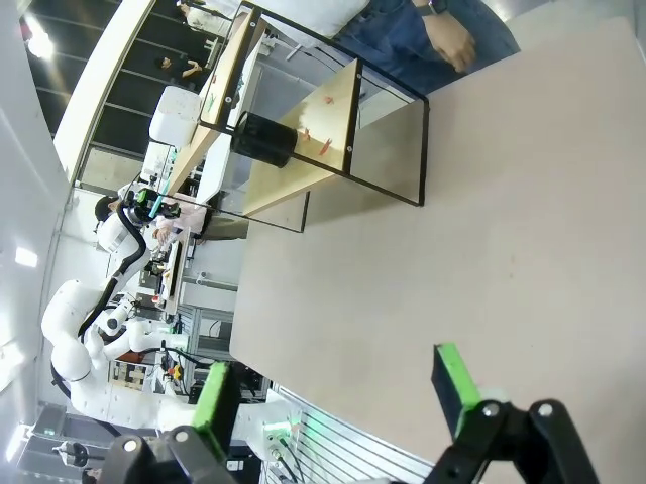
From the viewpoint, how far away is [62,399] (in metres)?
4.566

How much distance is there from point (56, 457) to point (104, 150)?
4.644 metres

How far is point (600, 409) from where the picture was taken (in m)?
0.266

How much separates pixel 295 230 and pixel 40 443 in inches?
202.95

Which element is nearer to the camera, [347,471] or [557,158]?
[557,158]

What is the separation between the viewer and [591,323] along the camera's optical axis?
301 millimetres

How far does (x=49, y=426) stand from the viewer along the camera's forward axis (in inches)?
154.84

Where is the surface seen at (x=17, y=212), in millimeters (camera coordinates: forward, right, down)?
(2919, -3325, -404)

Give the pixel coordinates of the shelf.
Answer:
[302, 151]

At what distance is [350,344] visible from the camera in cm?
64.4

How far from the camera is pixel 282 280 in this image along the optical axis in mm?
938

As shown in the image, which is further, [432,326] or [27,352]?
[27,352]

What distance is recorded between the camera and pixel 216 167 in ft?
6.697

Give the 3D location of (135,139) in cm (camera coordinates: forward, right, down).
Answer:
(514.7, -303.5, -177.7)

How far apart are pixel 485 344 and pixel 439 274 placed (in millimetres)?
128

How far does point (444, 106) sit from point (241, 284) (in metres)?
0.873

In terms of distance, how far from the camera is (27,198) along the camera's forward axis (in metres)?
3.128

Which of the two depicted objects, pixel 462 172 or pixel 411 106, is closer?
pixel 462 172
